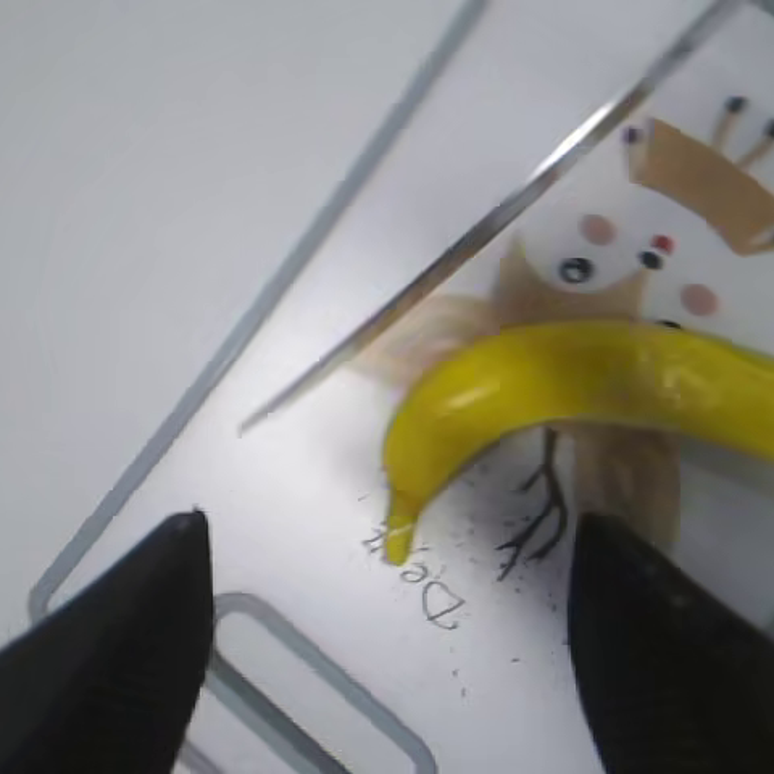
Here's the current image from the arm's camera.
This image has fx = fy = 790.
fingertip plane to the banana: 13.2 cm
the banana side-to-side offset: Right by 8.0 cm
